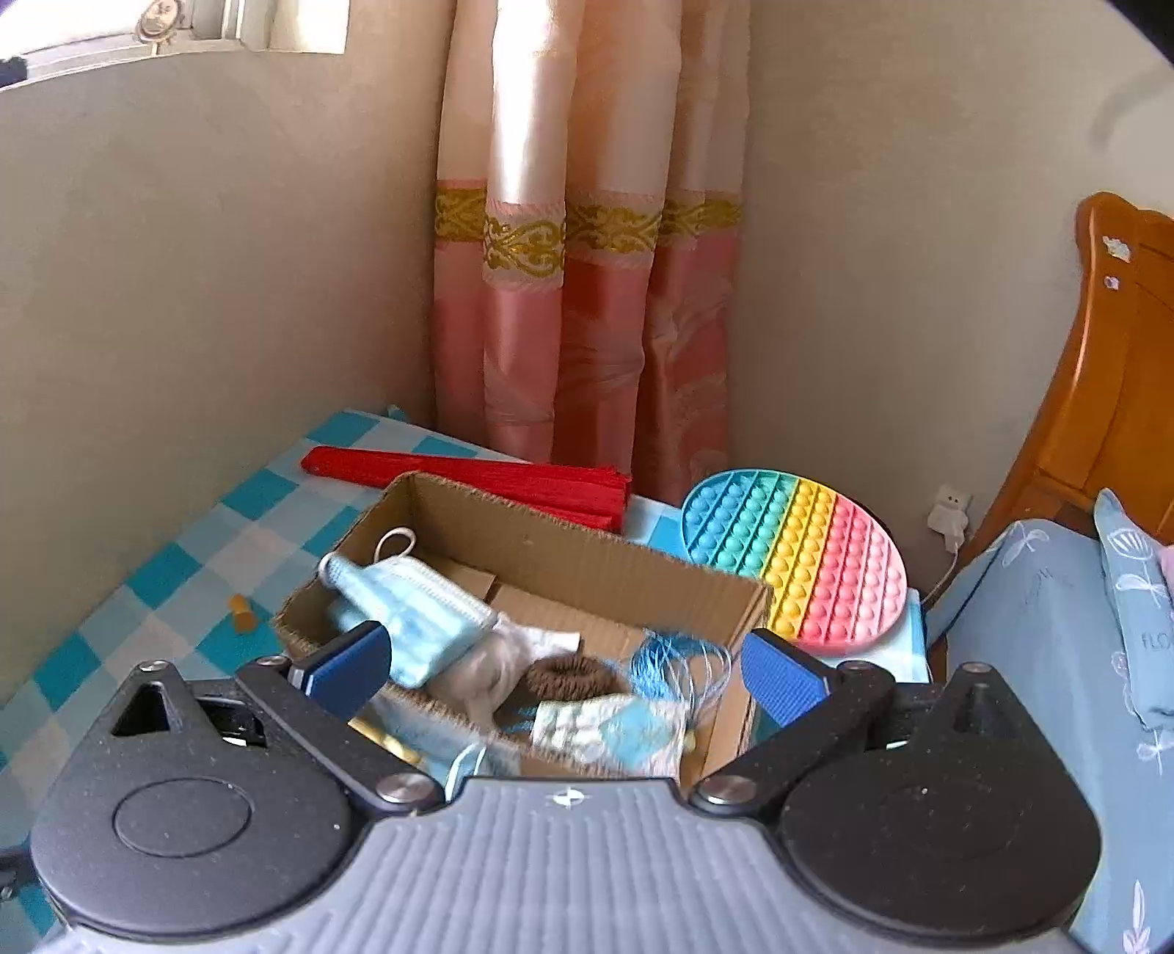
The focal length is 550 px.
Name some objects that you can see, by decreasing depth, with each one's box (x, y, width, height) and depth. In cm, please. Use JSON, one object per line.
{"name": "white plug adapter", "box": [927, 503, 42, 50], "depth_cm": 92.2}
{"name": "pink curtain", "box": [432, 0, 317, 502], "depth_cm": 44.4}
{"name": "red folded fan", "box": [302, 446, 329, 87], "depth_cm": 39.8}
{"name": "round rainbow pop-it toy", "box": [682, 470, 225, 184], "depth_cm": 37.0}
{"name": "blue string bundle", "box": [619, 630, 113, 98], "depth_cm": 29.4}
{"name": "small orange cork", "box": [228, 594, 31, 41], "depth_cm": 29.3}
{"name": "brown hair tie", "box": [523, 654, 98, 48], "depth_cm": 27.1}
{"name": "blue face mask", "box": [318, 528, 180, 160], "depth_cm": 24.3}
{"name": "blue face mask", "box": [364, 695, 156, 105], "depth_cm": 21.6}

